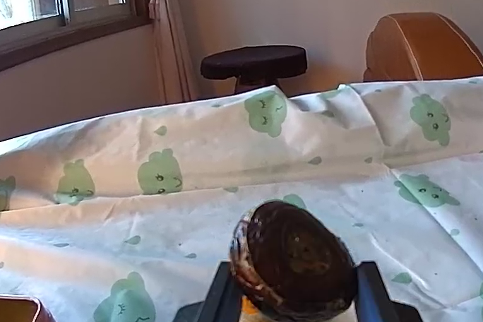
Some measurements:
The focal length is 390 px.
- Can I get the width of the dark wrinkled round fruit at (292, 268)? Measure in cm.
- Maybe 4cm.
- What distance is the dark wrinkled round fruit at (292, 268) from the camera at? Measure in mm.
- Approximately 106mm.
